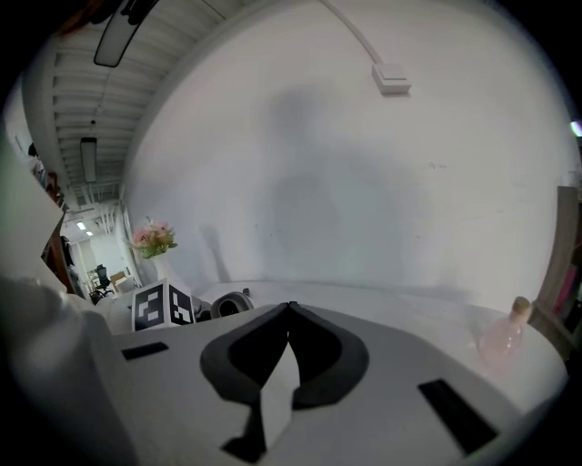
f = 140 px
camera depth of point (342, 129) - 12.1 inches
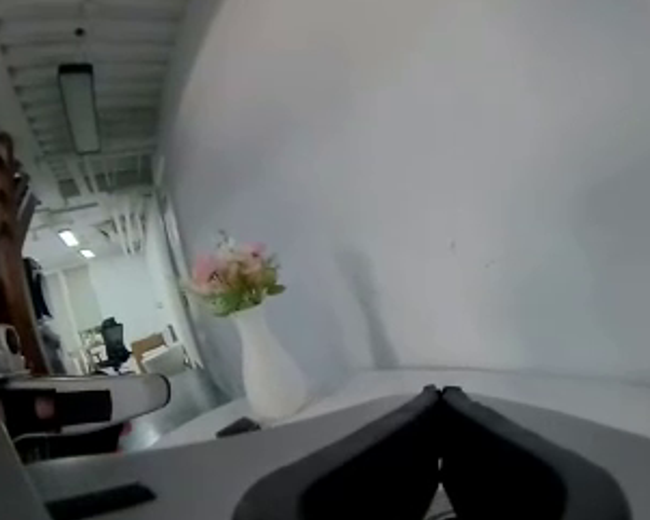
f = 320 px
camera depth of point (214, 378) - 129.7 inches
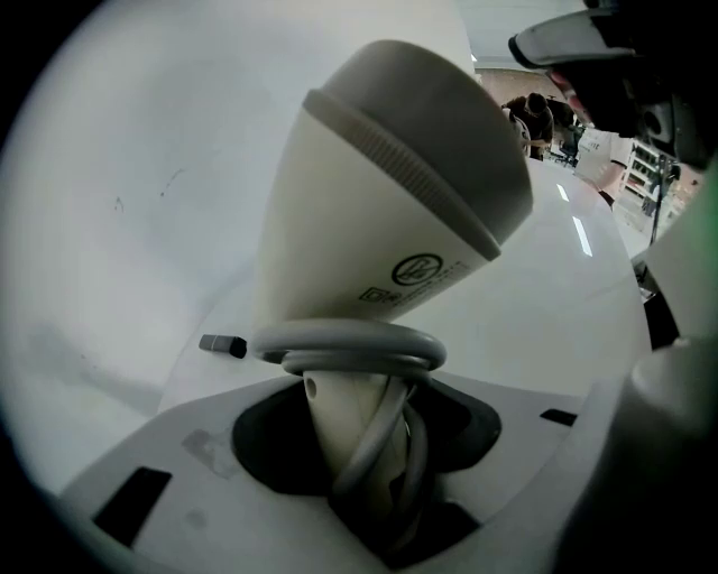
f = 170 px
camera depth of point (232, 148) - 6.7 inches
